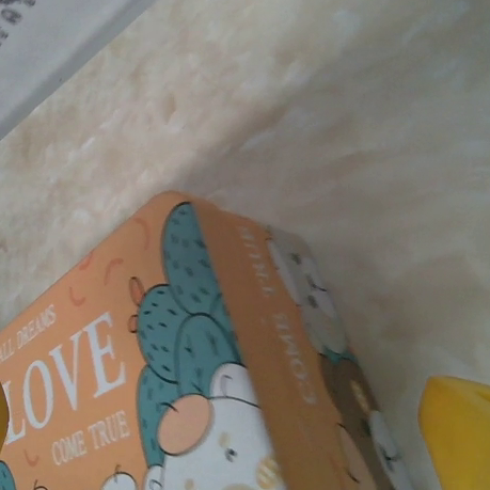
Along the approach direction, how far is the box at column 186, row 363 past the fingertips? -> About 2.0 cm.
